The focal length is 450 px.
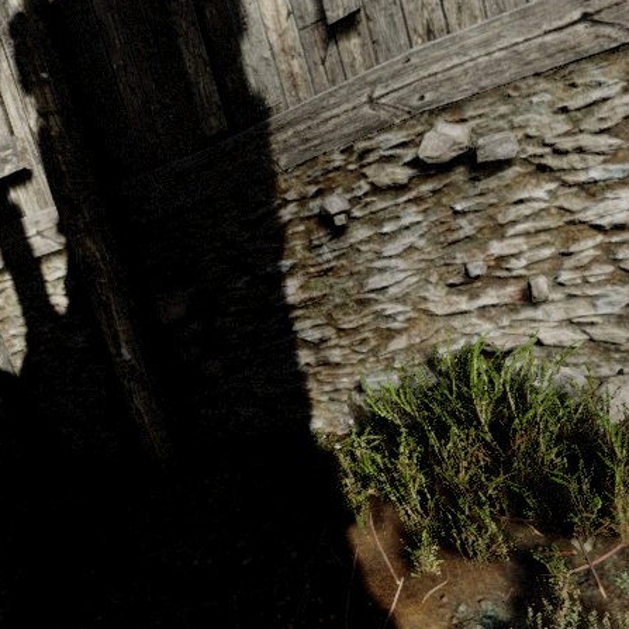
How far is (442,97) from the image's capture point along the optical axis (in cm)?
343

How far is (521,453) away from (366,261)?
192cm

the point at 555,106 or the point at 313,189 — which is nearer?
the point at 555,106

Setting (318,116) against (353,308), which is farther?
(353,308)

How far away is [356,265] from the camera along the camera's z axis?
3.89 m

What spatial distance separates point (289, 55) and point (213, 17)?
72cm

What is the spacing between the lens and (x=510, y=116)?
134 inches

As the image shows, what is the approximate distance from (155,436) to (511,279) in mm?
3526

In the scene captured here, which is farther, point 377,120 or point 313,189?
point 313,189

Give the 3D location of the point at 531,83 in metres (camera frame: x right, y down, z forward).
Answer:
(1.44, -1.53, 3.33)

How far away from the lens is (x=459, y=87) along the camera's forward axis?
339 cm

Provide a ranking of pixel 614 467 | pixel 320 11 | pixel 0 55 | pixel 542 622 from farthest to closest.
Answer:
pixel 0 55, pixel 320 11, pixel 614 467, pixel 542 622

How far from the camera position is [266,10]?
3627 mm

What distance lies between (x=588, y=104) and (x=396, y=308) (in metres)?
1.83

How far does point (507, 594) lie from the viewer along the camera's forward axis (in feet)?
7.52

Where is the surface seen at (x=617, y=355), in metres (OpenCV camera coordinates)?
(2.18, 0.32, 3.48)

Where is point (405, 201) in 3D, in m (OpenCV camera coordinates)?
(0.70, -0.86, 3.69)

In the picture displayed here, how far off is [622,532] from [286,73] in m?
3.74

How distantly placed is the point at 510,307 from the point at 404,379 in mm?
973

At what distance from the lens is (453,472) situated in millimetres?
2959

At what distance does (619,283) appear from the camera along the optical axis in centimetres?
340

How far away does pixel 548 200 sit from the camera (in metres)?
3.43

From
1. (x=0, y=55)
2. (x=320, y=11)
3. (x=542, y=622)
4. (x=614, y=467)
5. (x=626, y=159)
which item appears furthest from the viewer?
(x=0, y=55)
